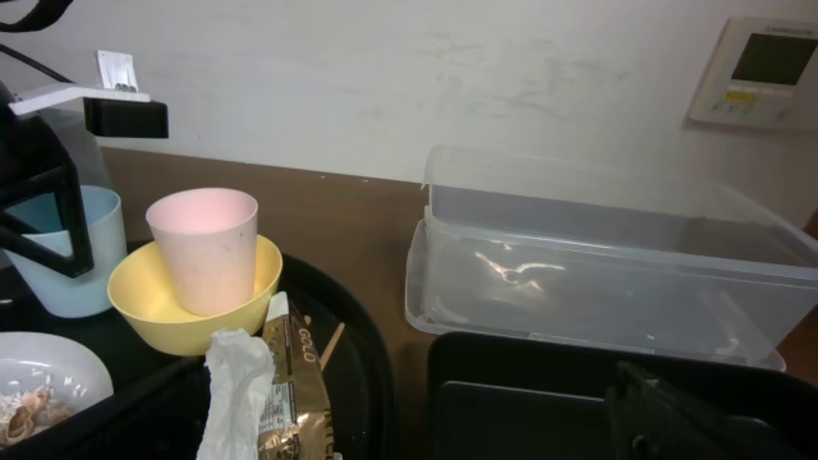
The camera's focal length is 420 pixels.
### Seen from the camera, does the pink cup have to move closer or farther to get over to the gold-brown wrapper?
Closer.

### Would the shallow black tray seen at (x=515, y=389) be close enough for the gripper if its fingertips can move just 10 centimeters? Yes or no?
No.

### Which way should the gripper move sideways to get away from the yellow bowl seen at (x=174, y=330), left or right?
Right.

### in this photo, which way does the shallow black tray seen at (x=515, y=389) have to slide to end up at the gold-brown wrapper: right or left?
Left.

